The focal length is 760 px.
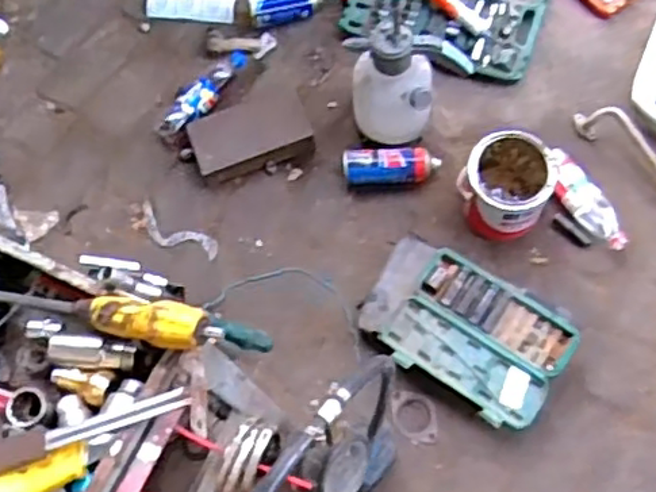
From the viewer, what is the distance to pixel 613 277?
133.0cm

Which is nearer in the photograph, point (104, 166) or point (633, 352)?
point (633, 352)

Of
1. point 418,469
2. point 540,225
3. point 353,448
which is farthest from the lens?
point 540,225

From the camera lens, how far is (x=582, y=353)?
1.296 metres

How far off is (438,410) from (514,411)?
13.0 cm

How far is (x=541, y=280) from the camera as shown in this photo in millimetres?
1367

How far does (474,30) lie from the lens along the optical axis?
1499 mm

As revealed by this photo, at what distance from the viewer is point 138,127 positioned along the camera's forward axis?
1524 mm

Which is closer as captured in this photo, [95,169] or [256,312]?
[256,312]

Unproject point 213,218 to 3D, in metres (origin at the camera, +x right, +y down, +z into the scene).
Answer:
(-0.219, -0.053, 1.455)

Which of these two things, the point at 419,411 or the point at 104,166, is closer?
the point at 419,411

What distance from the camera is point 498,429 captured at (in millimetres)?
1268

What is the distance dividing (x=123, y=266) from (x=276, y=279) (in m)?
0.731

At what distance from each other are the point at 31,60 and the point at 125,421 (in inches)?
46.52

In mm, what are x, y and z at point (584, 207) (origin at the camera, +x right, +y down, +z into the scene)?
(465, -70, 1348)

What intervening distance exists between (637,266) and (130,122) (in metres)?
1.011

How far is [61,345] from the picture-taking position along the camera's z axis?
668 mm

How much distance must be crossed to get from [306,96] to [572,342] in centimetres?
69.0

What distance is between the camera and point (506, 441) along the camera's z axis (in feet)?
4.141

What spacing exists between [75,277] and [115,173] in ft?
3.044

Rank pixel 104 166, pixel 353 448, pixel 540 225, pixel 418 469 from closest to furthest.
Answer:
pixel 353 448
pixel 418 469
pixel 540 225
pixel 104 166

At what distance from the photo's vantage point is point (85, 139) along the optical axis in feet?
5.074

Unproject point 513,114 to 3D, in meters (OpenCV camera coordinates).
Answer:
(0.363, -0.258, 1.465)
